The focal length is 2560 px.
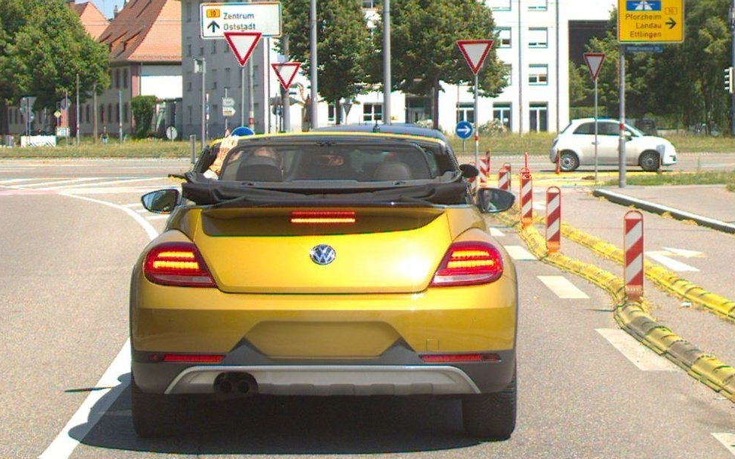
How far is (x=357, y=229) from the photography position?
11.3 meters

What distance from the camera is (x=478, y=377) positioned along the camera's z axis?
1109 centimetres

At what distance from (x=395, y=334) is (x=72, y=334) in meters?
7.63

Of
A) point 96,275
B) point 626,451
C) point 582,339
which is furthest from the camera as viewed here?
point 96,275

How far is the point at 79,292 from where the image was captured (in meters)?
22.4

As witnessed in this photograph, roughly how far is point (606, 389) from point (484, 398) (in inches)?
129

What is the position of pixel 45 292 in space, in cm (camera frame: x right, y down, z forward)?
(-283, 55, 2252)

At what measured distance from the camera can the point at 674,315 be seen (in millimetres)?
19675

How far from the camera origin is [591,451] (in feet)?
38.9

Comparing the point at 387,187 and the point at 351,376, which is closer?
the point at 351,376

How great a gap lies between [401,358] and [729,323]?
8.28m

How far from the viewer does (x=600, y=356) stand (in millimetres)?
16159

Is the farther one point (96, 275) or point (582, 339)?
point (96, 275)

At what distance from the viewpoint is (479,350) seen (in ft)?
36.3

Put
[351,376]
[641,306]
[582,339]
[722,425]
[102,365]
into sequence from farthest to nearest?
[641,306], [582,339], [102,365], [722,425], [351,376]

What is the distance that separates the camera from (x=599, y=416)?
13144 millimetres

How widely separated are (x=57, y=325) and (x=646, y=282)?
5.64m

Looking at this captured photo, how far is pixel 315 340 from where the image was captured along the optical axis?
10.9m

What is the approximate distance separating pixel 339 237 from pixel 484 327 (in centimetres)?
75

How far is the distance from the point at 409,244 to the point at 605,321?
784 centimetres

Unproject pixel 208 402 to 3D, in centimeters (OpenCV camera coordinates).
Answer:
(-69, 74, 1106)

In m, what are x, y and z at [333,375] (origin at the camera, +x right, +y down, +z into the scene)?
(-0.14, 0.61, 10.84)

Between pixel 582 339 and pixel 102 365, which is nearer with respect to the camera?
pixel 102 365
